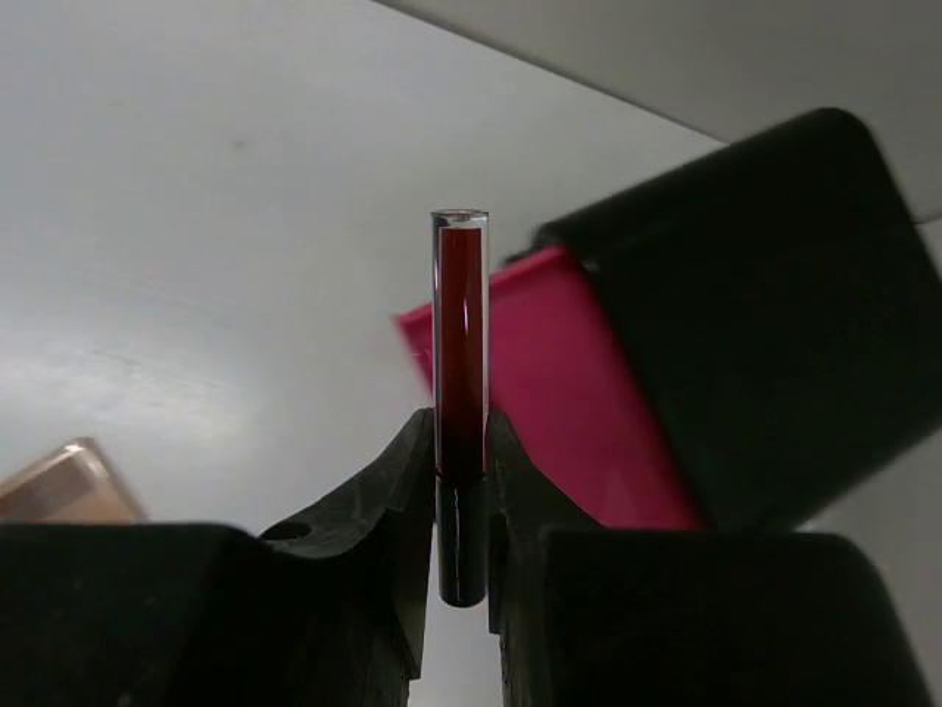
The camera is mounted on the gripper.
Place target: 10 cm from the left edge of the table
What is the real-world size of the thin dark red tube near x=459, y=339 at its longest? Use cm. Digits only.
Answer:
9
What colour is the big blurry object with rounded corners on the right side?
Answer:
It is black, or a very dark green-black.
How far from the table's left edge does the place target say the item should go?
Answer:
10 cm
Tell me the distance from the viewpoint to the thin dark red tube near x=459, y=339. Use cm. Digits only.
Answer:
13
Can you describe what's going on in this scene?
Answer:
A dark two-jawed gripper is holding a slim, clear-walled tube upright over a pale, slightly shiny surface. Behind it, out of focus, are a large black object and a flat pink one next to each other on the right. The corner of a pinkish-tan item shows at the lower left.
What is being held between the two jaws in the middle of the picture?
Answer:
It looks like a slim tube of lip gloss or liquid lipstick.
